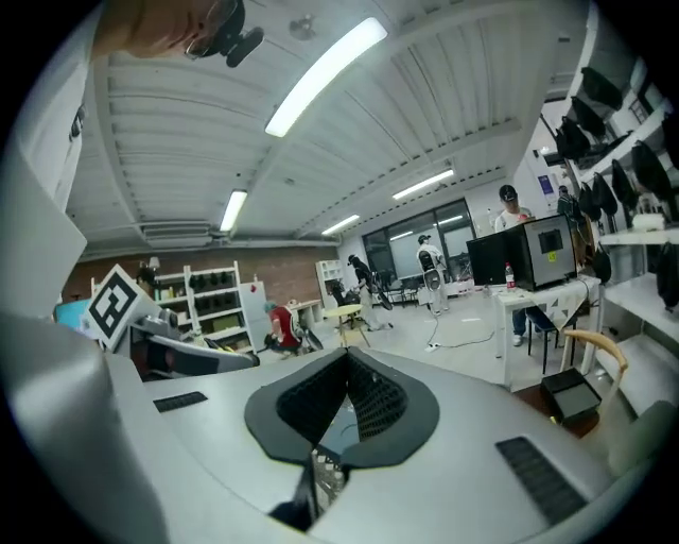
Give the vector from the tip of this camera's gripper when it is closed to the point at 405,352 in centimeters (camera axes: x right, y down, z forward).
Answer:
(80.1, 103.8, 183.6)

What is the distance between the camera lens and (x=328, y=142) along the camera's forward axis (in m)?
1.76

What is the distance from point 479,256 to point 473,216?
301.2cm

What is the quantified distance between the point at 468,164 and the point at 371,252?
3.72 metres

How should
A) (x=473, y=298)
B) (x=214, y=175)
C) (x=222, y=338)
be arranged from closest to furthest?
(x=214, y=175) → (x=222, y=338) → (x=473, y=298)

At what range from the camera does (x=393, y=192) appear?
11.558 feet

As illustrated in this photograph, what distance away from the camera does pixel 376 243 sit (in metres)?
5.22

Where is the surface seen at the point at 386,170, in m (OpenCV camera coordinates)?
(0.730, -1.821, 2.591)

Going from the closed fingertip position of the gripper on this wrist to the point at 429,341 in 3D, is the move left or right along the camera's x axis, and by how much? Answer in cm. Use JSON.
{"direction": "right", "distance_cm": 117.4}

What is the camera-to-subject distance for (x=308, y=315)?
4.24m

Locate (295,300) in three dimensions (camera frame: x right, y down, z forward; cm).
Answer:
(-143.7, 82.8, 435.9)

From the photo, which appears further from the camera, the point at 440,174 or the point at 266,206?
the point at 266,206

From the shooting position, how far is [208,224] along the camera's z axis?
2.53 meters

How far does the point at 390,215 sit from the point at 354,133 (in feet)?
10.70

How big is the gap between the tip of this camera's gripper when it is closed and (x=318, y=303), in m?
4.71

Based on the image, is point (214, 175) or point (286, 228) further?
point (286, 228)

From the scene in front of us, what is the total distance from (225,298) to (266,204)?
79.46 inches

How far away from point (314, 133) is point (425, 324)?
334.9 centimetres

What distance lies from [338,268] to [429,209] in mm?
3304

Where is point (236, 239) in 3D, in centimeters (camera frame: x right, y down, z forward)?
(-262.4, -74.2, 333.5)

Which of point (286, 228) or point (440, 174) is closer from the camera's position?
point (440, 174)

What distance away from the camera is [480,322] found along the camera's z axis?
1942 millimetres

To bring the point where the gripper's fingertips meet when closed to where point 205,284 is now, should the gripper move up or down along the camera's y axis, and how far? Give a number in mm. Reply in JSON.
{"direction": "down", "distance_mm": 202}

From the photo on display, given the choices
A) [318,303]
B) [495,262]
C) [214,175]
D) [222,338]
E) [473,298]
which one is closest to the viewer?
[495,262]

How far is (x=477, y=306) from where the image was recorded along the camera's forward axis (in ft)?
8.25

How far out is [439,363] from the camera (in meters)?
1.46

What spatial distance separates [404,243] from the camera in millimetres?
4716
